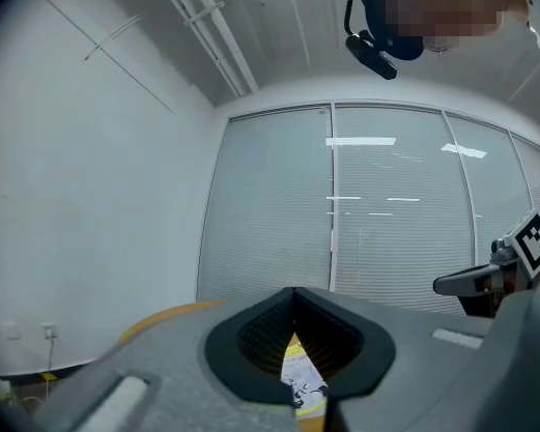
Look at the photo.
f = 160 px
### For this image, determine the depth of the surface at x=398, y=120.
96.3 cm, roughly.

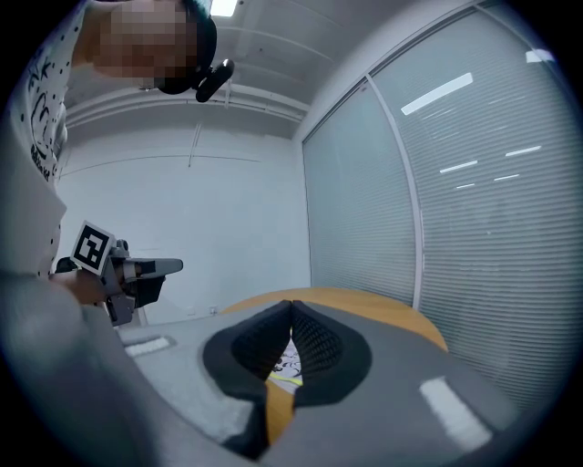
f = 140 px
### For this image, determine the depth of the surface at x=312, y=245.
152.5 cm, roughly.

